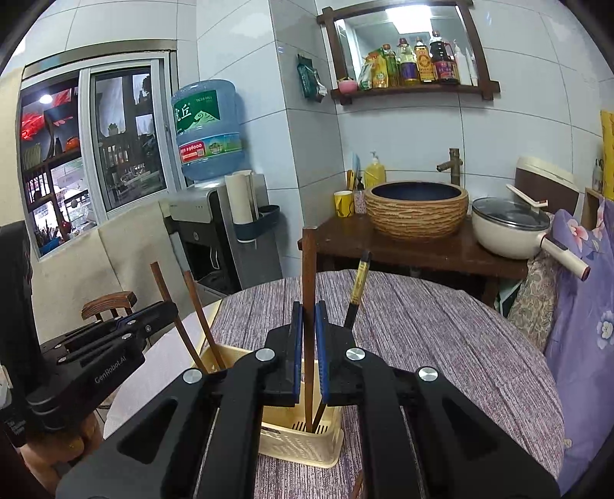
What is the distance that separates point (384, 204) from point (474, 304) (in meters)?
0.393

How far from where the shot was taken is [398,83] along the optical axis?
0.742 metres

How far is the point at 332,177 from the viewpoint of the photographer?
1.027 metres

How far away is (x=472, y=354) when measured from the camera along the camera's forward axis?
0.961ft

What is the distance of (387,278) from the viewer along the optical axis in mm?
548

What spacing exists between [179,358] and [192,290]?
284mm

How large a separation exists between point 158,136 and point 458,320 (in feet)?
3.985

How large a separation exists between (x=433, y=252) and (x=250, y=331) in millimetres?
538

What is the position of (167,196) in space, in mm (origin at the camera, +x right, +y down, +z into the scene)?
(-607, -226, 884)

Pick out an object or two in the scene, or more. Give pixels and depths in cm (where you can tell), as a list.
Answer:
- cream plastic utensil holder (307,441): 13.5 cm
- purple floral cloth (579,307)
- gold band (358,288)

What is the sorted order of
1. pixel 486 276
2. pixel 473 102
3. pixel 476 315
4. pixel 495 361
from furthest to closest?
pixel 473 102 → pixel 486 276 → pixel 476 315 → pixel 495 361

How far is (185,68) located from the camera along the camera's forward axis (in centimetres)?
77.6

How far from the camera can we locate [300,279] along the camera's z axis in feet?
1.963

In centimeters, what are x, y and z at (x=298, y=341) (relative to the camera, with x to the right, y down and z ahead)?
(-0.3, 3.7, 8.8)

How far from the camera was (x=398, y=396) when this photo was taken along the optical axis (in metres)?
0.062

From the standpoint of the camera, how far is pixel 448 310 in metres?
0.402

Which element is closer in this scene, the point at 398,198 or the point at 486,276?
the point at 486,276

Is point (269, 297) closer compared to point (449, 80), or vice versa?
point (269, 297)
